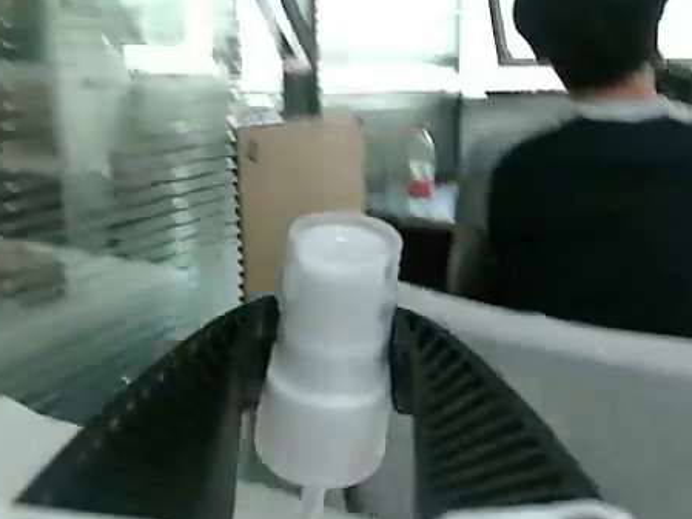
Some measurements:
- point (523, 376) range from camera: 19 inches
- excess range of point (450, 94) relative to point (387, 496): 53 inches
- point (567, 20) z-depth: 32 inches
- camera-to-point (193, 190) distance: 42 inches
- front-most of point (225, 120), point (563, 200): point (563, 200)
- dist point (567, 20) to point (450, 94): 44 inches
